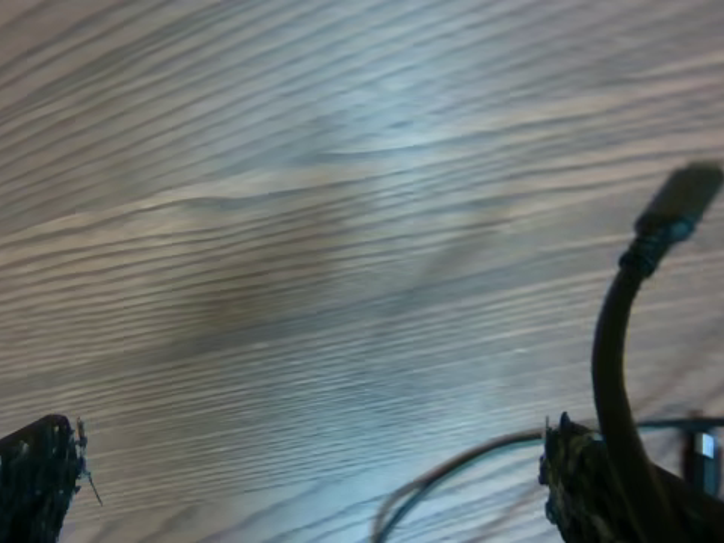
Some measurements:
### What is the lateral distance, with direction, from the gripper tips to the black plug at pixel (676, 201) in inches? Leave out the unit. Count right as positive.
6.6

### How far is it, along the gripper's heading, from the fingertips to the black plug at pixel (676, 201) in inches? Leave out the unit.
5.9

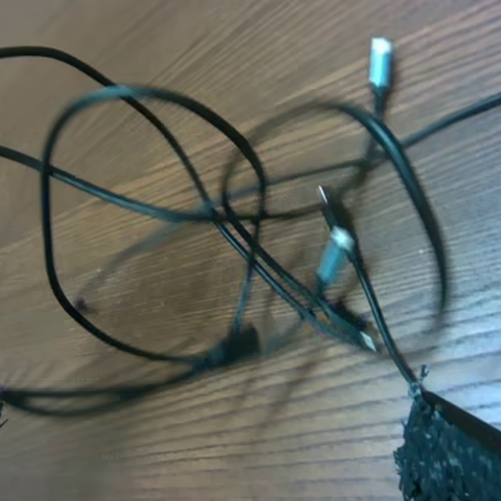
### What is the lateral distance, with direction, from the gripper tips to the metal-tipped plug at pixel (380, 46) in inches? Leave out the unit. Use signs: + is right.
4.4

### How far is it, along the gripper's heading, from the fingertips to the metal-tipped plug at pixel (380, 46) in inches? Leave out the unit.
9.7

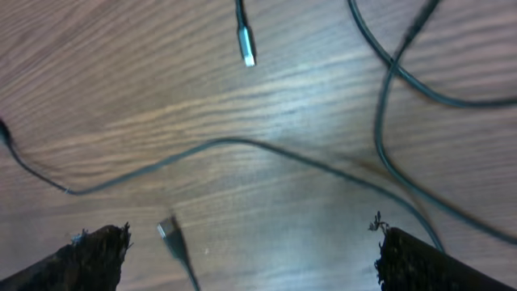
### What is the lateral distance, with direction, from the gripper tips to the black plug at pixel (170, 229) in inches? Leave out the unit. Positive means right.
-3.4

### How far is it, along the gripper's heading, from the fingertips to the black plug at pixel (170, 229) in inches? Leave out the unit.
4.9

